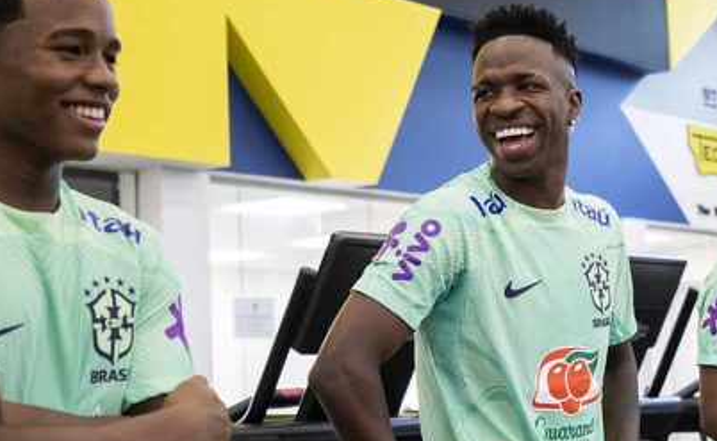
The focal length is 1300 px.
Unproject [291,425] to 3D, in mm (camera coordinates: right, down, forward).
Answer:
(-146, 449, 2839)

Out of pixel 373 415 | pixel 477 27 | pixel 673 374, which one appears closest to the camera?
pixel 373 415

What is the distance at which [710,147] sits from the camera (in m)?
9.83

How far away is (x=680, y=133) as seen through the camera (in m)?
9.53

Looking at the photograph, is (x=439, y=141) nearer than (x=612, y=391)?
No

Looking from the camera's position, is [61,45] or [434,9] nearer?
[61,45]

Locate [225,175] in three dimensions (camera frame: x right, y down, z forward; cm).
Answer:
(-67, -22, 654)

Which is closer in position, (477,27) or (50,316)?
(50,316)

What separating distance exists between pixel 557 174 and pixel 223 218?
14.7 ft

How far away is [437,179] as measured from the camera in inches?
296

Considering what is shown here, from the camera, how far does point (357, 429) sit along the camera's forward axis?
2.12 meters

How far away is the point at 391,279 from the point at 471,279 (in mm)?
164

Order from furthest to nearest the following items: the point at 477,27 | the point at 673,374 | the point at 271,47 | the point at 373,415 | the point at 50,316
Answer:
the point at 673,374
the point at 271,47
the point at 477,27
the point at 373,415
the point at 50,316

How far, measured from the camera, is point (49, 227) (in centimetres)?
177

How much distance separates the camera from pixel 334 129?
22.3 ft

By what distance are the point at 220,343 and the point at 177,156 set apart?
1.12 m

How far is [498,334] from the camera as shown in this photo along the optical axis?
2.26m

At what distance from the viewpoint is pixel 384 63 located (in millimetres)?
7179

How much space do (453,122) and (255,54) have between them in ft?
5.54

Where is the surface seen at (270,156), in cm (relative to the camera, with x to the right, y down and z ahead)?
(-45, -33, 668)

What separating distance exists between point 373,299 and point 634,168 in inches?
277

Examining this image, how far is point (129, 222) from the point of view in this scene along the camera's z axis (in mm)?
1908

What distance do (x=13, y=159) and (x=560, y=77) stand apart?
3.65ft
